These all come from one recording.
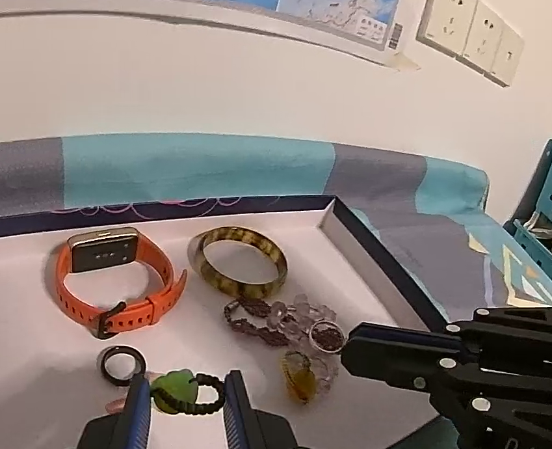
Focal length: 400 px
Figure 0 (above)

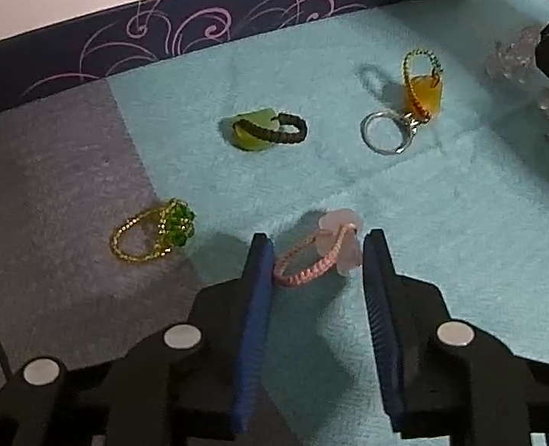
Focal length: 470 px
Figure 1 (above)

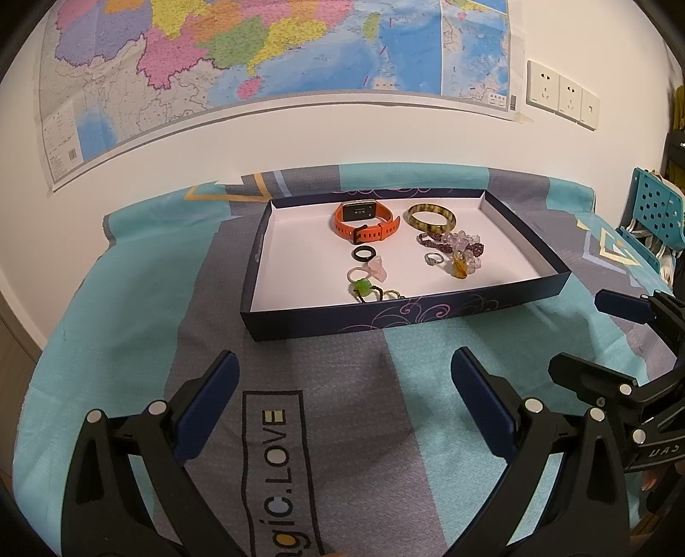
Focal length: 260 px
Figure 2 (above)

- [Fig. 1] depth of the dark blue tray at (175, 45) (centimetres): 17
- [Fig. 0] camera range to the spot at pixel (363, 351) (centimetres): 17
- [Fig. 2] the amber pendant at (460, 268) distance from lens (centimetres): 22
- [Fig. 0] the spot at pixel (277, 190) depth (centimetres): 37
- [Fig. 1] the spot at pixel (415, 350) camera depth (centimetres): 8
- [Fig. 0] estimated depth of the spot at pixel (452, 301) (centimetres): 32
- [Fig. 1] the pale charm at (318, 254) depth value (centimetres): 14
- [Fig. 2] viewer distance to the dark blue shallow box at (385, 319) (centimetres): 19
